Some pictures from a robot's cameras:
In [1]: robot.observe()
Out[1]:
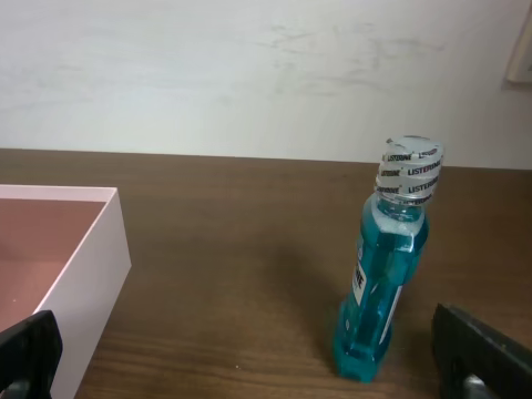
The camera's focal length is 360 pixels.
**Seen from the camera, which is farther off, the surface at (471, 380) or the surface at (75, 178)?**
The surface at (75, 178)

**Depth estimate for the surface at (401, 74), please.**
About 0.563 m

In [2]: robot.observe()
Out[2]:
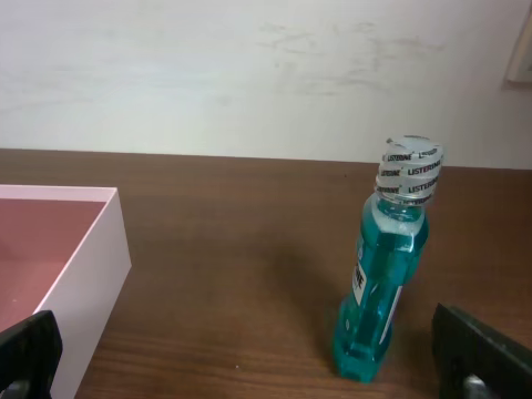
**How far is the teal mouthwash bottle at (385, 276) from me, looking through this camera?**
About 0.218 m

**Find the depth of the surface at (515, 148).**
About 0.619 m

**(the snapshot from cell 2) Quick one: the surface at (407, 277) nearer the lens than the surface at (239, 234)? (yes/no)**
Yes

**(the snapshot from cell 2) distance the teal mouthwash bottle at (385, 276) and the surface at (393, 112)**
About 0.436 m

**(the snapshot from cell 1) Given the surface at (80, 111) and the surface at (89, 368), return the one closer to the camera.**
The surface at (89, 368)

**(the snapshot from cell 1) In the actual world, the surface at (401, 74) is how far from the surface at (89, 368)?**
About 0.552 m

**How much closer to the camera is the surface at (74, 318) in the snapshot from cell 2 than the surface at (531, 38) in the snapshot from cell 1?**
0.287 m

